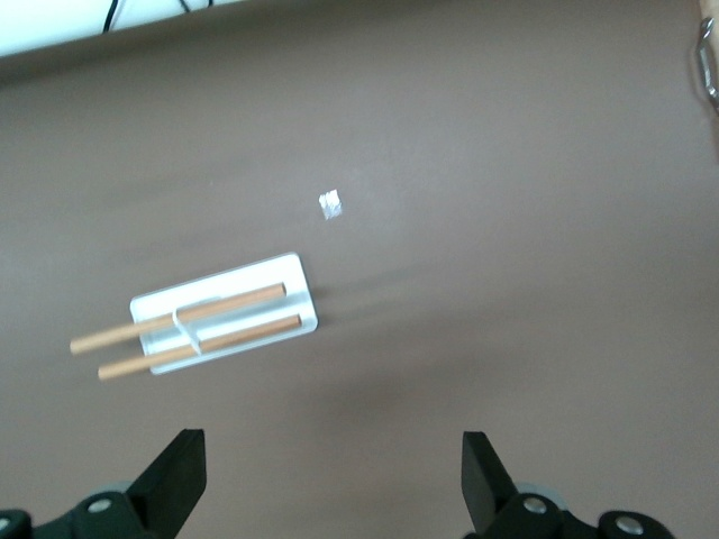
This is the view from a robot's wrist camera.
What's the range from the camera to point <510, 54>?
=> 55.2 centimetres
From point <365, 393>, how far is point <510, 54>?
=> 48.0 centimetres
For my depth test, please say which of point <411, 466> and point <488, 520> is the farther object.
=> point <411, 466>
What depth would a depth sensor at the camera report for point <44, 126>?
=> 57.5 centimetres
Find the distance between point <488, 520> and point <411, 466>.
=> 51.8 centimetres
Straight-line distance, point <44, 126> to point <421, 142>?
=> 50.2 centimetres
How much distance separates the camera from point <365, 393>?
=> 58.7 centimetres
